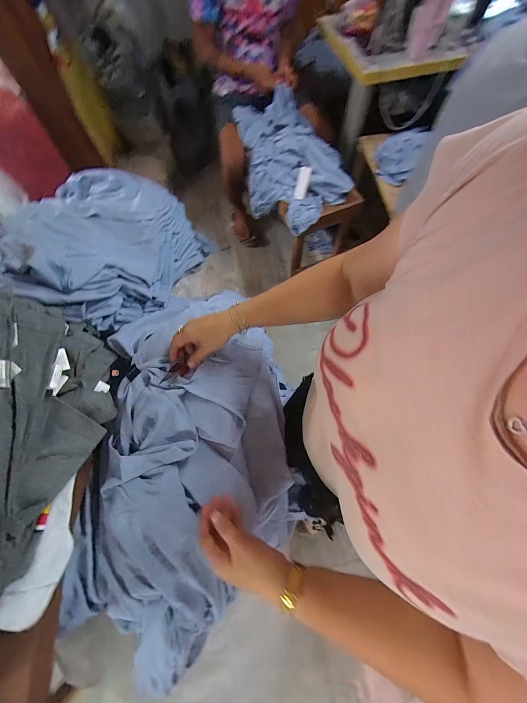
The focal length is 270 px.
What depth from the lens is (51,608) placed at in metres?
0.378

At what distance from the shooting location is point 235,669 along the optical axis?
0.425 m

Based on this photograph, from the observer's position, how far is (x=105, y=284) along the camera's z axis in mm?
584

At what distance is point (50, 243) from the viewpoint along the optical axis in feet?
1.916

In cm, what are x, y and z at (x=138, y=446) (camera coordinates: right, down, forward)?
(-20.7, 15.7, 44.3)

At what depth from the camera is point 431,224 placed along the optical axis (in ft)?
0.637

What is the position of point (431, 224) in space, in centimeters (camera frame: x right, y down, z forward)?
(12.2, -9.2, 19.4)

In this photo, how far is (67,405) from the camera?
0.400 m

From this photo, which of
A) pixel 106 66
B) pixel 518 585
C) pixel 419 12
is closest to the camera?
pixel 518 585

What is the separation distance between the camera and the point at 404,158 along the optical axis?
1.192m

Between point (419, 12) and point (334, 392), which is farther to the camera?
point (419, 12)

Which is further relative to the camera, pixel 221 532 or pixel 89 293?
pixel 89 293

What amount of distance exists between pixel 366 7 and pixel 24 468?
6.507 ft

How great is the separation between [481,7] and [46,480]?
2393 mm

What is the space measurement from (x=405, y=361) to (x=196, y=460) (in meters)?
0.366

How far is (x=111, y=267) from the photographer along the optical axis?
0.604m

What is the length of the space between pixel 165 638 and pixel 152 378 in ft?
1.142

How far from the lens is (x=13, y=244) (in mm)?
515

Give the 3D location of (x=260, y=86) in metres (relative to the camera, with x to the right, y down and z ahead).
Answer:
(-0.013, -1.266, 1.280)

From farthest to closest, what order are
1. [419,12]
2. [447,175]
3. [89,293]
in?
[419,12], [89,293], [447,175]

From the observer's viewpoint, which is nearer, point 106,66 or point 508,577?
point 508,577

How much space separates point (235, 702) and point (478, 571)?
54.1cm

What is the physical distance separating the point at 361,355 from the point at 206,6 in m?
1.711
